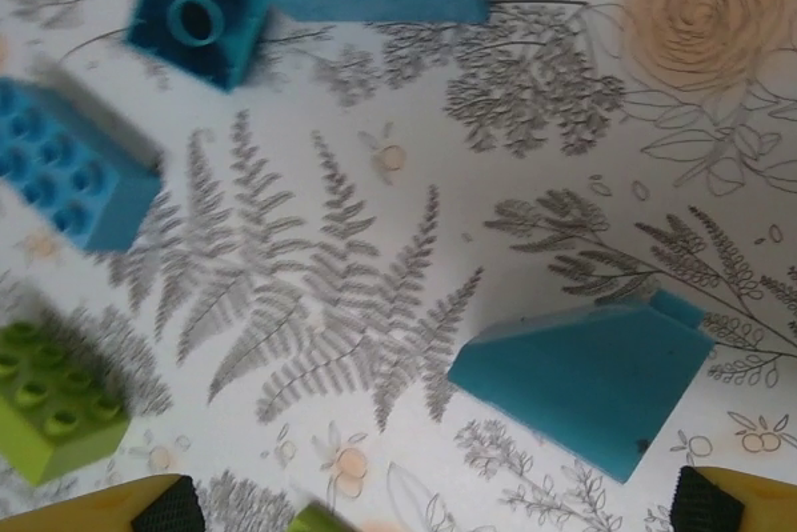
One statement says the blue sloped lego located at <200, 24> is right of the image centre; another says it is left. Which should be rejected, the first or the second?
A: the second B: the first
B

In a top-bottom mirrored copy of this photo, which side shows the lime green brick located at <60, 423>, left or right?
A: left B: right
A

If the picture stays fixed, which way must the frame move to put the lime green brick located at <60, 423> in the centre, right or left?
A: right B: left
B

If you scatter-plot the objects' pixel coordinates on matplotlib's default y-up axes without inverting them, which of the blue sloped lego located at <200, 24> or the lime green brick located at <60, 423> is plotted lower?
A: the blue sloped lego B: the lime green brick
A

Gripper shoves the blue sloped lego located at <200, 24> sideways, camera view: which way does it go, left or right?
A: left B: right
A

